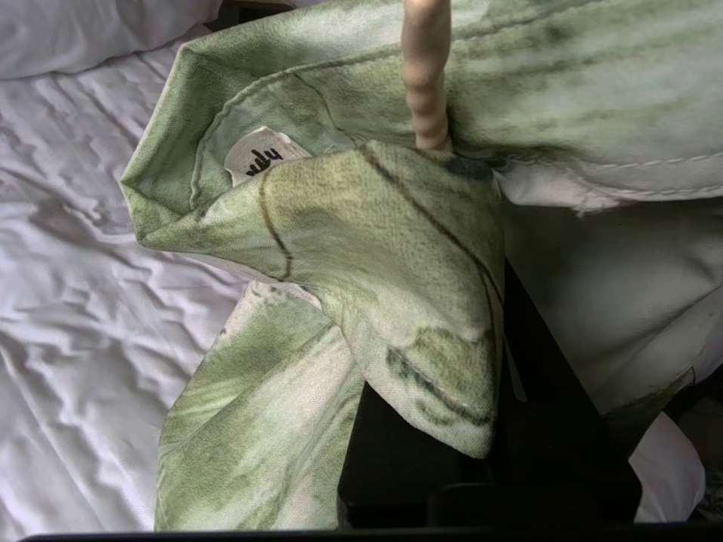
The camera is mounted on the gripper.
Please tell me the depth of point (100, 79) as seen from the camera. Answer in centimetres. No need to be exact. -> Approximately 80 centimetres.
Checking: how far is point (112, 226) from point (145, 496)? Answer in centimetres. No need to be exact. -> Approximately 33 centimetres.
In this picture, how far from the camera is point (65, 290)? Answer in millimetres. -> Approximately 512 millimetres.
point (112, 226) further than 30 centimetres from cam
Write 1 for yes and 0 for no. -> 1
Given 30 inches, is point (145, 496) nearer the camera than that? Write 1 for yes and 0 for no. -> 1
